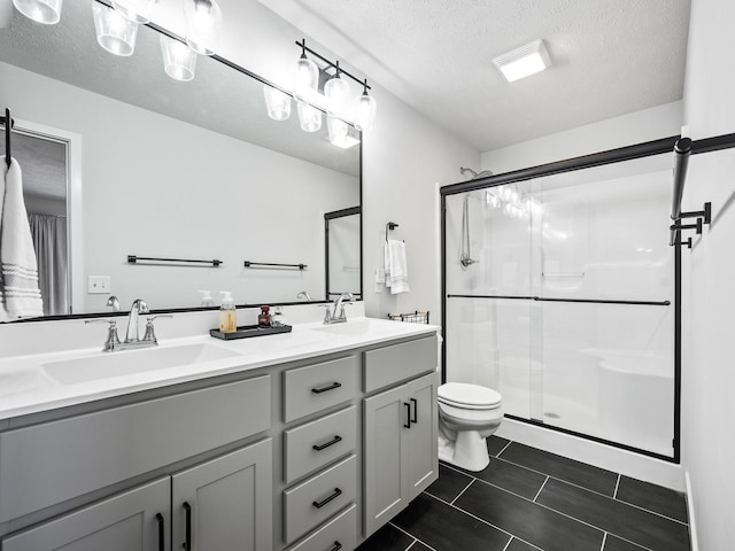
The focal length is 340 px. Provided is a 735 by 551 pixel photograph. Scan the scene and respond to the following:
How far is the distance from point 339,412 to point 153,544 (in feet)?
2.08

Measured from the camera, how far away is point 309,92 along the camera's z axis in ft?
5.97

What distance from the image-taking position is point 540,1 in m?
1.64

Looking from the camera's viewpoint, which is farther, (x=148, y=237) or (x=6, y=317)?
(x=148, y=237)

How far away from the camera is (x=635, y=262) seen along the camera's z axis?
89.1 inches

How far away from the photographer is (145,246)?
1.30 meters

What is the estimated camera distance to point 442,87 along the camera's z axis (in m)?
2.37

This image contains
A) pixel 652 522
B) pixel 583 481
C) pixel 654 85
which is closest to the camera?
pixel 652 522

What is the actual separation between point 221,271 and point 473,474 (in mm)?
1813

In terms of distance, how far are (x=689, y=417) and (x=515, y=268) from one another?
4.36 ft

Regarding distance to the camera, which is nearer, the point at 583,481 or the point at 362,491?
the point at 362,491

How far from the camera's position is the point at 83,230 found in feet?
3.83

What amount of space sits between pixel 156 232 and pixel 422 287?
183cm

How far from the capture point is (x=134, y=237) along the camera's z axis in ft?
4.19

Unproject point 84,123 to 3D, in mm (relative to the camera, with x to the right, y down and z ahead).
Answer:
(-979, -526, 1177)

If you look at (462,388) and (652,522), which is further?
(462,388)

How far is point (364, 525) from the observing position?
1.38 metres

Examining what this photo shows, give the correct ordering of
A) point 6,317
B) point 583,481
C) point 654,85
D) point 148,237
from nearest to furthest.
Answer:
point 6,317
point 148,237
point 583,481
point 654,85

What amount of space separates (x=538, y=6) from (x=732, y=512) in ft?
6.72

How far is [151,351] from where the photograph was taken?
1.18 meters

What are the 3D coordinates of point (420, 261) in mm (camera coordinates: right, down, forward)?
(414, -111, 2637)

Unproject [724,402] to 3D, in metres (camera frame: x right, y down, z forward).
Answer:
(0.77, 0.27, 0.73)

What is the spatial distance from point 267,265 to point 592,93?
2530 millimetres
